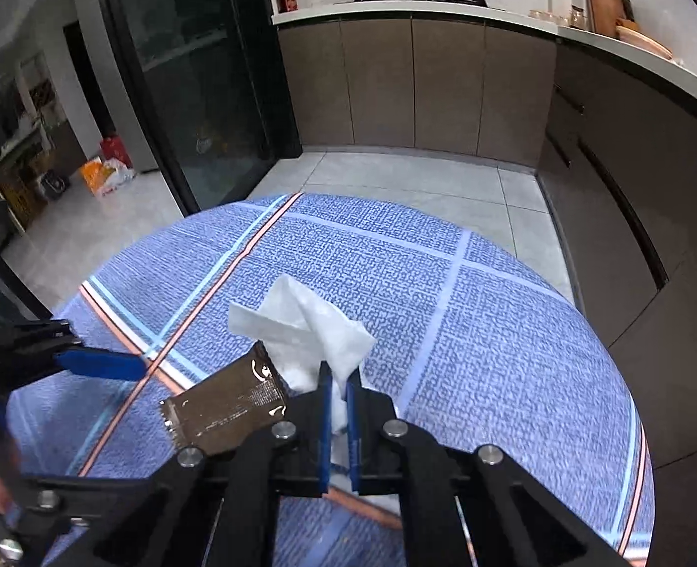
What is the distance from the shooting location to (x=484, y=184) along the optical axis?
1.23 meters

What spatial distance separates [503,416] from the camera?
0.14 m

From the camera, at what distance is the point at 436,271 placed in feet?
0.66

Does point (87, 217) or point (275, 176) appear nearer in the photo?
point (275, 176)

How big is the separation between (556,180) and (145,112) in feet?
4.99

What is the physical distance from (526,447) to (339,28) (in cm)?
147.9

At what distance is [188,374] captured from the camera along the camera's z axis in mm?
170

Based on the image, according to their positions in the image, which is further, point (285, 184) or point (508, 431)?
point (285, 184)

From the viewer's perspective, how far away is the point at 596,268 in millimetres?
674

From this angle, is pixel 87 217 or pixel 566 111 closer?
pixel 566 111

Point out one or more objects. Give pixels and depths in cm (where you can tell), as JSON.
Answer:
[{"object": "crumpled white tissue", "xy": [304, 328], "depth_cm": 12.6}, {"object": "dark glass door", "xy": [200, 86]}, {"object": "brown snack wrapper", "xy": [230, 403], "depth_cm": 11.4}, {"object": "round blue table", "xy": [488, 319], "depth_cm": 17.4}]

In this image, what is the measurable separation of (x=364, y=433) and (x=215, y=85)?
136.9 cm

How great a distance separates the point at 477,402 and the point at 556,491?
71 mm

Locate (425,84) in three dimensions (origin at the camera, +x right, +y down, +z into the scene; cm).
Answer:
(34.2, -87.5, 110.9)

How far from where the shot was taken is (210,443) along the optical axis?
0.362ft

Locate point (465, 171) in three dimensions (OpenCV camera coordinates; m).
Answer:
(0.553, -0.530, 1.301)

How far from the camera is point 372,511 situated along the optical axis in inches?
4.52

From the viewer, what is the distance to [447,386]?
5.99 inches
